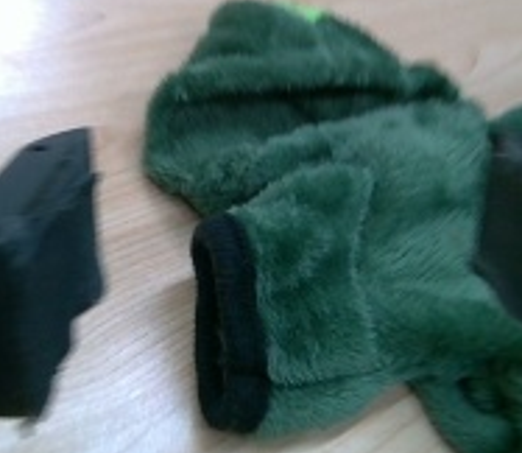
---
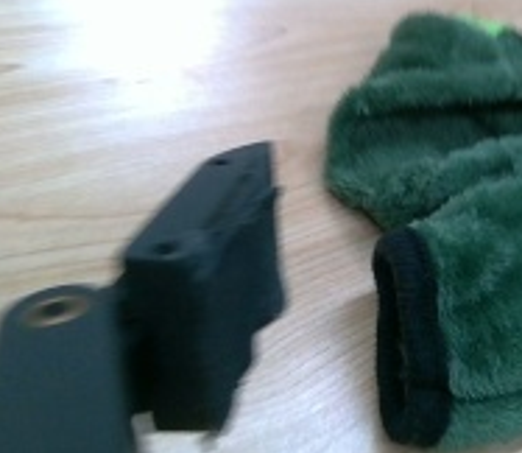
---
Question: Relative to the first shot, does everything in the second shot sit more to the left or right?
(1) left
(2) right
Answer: (2) right

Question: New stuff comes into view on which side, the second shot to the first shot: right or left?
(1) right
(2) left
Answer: (1) right

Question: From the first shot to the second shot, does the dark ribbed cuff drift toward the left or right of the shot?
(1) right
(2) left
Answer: (1) right

